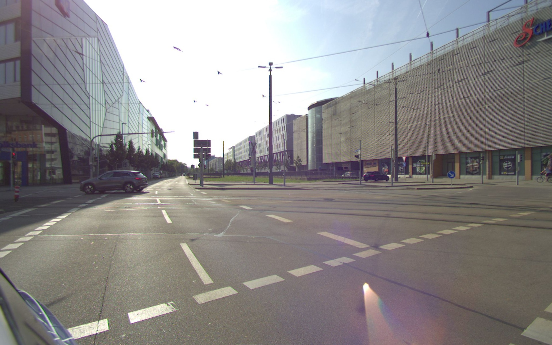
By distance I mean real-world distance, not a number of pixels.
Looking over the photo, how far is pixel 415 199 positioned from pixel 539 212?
4.92m

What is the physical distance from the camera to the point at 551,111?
119ft

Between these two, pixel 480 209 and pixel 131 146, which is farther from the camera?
pixel 131 146

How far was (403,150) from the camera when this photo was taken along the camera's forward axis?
198 feet

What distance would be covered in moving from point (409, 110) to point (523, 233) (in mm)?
59177

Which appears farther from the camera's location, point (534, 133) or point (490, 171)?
point (490, 171)

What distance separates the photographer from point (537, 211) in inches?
372

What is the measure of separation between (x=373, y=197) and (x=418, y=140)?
47808mm

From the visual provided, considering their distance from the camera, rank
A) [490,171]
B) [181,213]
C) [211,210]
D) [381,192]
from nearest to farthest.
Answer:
[181,213]
[211,210]
[381,192]
[490,171]

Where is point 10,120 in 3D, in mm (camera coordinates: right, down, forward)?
(-31676, -6034, 34822)

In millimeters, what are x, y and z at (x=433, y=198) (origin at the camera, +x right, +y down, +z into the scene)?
(8091, 1309, 14316)

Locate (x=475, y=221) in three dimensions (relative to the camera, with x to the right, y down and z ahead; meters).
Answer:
(5.39, 1.29, 7.58)

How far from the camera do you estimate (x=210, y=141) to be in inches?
1349

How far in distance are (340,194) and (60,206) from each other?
565 inches

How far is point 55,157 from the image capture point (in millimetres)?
39682

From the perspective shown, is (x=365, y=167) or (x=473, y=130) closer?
(x=473, y=130)

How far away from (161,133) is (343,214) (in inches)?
1037

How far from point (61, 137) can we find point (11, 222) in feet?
99.1

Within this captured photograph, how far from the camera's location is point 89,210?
35.9ft

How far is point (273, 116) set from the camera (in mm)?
30853

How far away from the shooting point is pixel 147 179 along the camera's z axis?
66.8 ft

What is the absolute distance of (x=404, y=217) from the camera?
8.44 m

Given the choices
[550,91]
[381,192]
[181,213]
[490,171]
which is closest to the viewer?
[181,213]
